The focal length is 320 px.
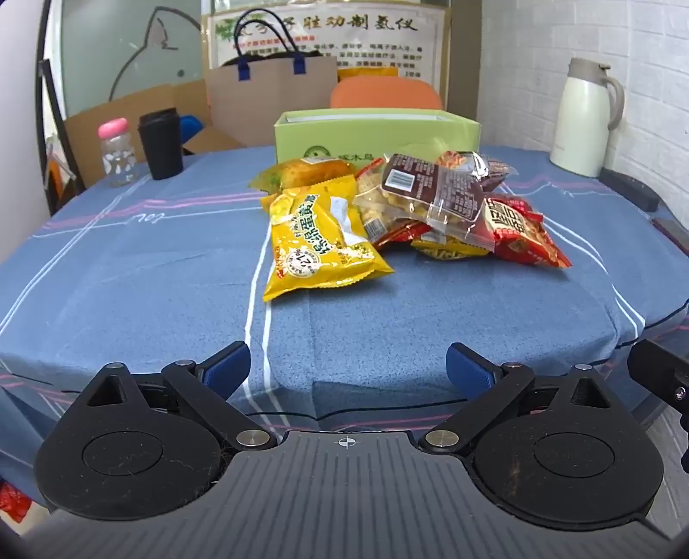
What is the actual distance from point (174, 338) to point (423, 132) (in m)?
0.371

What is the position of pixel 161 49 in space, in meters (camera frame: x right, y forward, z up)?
(-0.791, 0.914, 0.921)

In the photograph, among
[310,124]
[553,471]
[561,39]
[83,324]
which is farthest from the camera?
[561,39]

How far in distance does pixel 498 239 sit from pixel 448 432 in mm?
208

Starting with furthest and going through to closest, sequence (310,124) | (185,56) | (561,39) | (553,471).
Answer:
(185,56) → (561,39) → (310,124) → (553,471)

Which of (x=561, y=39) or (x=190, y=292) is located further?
(x=561, y=39)

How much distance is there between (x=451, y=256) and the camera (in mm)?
259

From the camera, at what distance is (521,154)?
0.626 m

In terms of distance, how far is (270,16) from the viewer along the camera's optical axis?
894 mm

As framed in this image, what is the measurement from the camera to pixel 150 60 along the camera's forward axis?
93.2 centimetres

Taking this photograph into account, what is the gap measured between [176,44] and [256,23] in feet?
1.161

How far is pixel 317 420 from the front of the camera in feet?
0.573

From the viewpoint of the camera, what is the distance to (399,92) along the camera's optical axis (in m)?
0.846

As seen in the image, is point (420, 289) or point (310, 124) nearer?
point (420, 289)

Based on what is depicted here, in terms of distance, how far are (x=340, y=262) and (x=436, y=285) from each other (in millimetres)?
76

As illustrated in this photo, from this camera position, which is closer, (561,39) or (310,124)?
(310,124)

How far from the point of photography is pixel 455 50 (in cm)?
101.5

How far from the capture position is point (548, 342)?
18.6 cm

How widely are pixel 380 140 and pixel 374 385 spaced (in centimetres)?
31.9

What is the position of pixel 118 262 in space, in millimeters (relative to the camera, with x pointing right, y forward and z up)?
(-246, 273, 10)

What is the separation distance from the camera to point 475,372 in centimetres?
10.9

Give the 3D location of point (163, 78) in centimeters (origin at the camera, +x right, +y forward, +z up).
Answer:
(-79.3, 99.5, 80.9)

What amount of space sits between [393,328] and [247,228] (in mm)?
197
